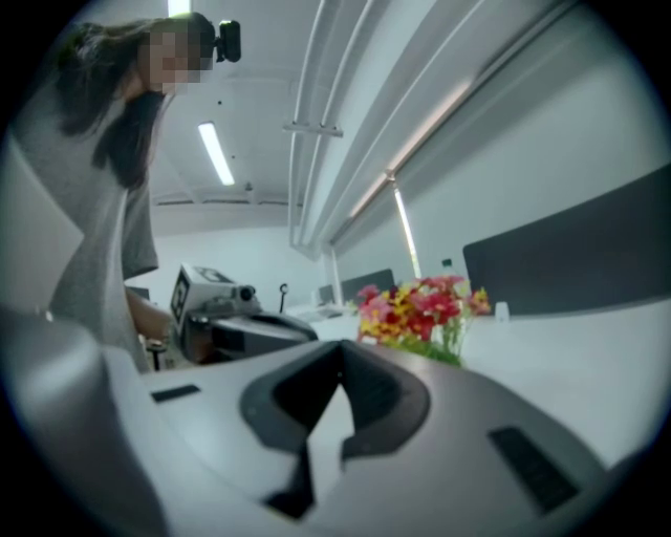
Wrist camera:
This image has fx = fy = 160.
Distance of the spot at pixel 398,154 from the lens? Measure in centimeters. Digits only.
96.4
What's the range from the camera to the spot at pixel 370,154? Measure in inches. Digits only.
40.3
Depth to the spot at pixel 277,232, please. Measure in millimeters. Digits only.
3514
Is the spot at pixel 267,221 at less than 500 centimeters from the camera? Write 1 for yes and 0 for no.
1
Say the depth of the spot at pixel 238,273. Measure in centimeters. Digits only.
304.3
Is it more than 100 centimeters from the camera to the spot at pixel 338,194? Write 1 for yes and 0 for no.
1
